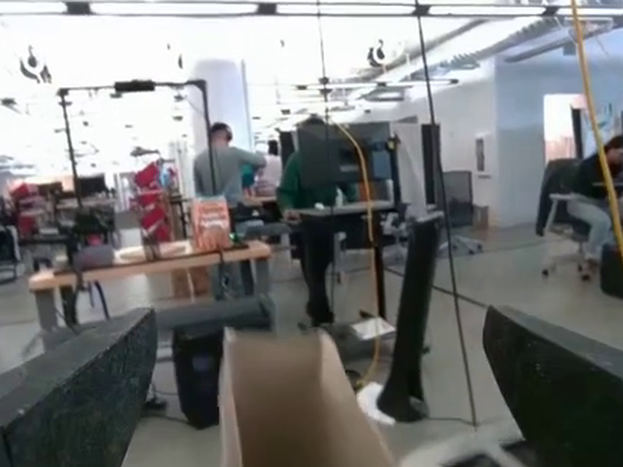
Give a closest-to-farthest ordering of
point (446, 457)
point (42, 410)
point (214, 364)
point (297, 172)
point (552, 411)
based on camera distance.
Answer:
point (42, 410) → point (552, 411) → point (446, 457) → point (214, 364) → point (297, 172)

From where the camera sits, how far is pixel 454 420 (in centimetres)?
218.8

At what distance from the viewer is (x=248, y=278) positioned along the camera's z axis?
266.3 cm

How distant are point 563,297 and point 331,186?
7.204 ft

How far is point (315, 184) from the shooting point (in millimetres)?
2700

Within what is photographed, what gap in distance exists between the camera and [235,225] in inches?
109.11

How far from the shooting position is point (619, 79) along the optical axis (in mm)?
4802

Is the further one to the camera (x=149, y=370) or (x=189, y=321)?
(x=189, y=321)

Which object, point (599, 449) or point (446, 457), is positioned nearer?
point (599, 449)

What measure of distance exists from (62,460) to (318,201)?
2732 millimetres

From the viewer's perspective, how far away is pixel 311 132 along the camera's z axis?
2690 millimetres

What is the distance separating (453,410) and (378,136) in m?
1.574

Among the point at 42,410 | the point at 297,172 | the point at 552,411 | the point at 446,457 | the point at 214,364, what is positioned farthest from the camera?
the point at 297,172

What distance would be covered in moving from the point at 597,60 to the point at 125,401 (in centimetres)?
585.9

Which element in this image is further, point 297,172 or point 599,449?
point 297,172

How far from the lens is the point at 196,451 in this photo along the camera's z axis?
1.924m

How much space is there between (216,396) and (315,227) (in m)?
1.094

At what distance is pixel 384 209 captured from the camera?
2778 millimetres

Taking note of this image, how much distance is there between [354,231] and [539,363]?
274.9 cm

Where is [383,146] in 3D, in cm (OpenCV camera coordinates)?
(41.8, -51.0, 276.7)

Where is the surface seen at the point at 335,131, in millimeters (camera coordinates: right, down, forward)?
(137, -592, 2708)

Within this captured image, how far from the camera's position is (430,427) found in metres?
2.135

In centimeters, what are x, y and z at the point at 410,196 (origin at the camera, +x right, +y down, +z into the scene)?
(60.3, -22.3, 288.5)
